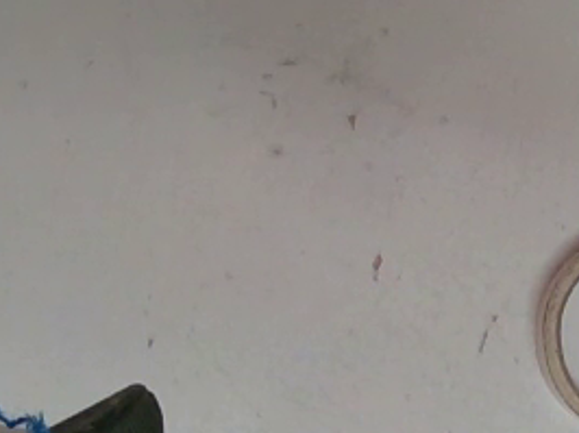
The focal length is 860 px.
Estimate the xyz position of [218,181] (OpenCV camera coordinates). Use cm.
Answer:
(-2.8, -1.4, 36.3)

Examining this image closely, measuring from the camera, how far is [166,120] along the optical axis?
366mm

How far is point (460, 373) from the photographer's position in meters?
0.357

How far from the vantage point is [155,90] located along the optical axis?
0.367 meters

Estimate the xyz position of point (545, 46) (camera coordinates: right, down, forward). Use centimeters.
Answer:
(11.5, -7.6, 38.0)

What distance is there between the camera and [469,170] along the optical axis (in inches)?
14.56

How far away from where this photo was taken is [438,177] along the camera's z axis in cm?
36.9

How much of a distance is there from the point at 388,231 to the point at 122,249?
0.108 m

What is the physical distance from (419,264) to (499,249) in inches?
1.44

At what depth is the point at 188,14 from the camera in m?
0.372

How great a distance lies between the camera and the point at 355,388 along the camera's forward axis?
354 mm

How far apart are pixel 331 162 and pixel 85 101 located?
10.1cm

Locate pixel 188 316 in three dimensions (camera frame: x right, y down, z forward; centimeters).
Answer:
(-4.0, 4.1, 35.5)

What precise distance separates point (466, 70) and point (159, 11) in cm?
13.0

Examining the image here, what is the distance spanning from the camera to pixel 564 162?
0.373m

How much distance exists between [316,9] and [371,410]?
0.561ft

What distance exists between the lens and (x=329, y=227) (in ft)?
1.191

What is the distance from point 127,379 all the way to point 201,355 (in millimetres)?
30
